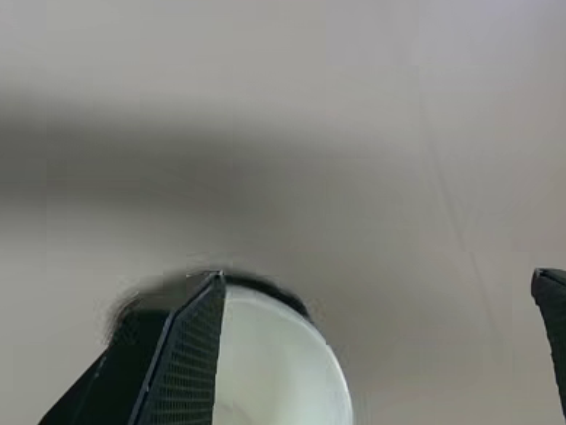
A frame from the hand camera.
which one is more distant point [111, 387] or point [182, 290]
Point [182, 290]
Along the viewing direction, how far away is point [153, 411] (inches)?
2.6 inches
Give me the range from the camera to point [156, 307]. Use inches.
3.2 inches
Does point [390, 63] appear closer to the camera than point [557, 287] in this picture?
No
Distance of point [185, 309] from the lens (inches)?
3.2 inches
